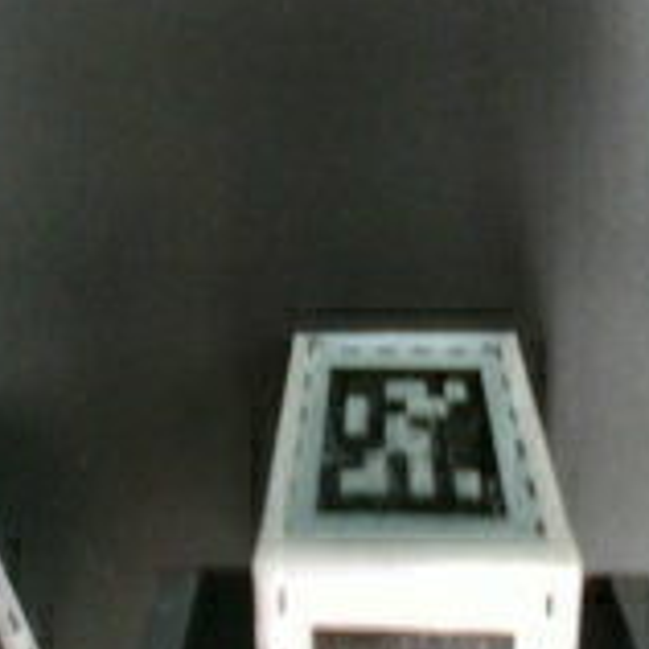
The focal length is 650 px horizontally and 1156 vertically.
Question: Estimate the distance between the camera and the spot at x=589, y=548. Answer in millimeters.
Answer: approximately 94 millimeters

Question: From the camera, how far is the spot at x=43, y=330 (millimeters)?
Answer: approximately 92 millimeters

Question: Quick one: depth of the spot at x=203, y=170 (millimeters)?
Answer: approximately 86 millimeters

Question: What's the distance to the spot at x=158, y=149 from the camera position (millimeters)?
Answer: approximately 85 millimeters

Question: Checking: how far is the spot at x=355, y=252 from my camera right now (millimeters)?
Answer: approximately 87 millimeters

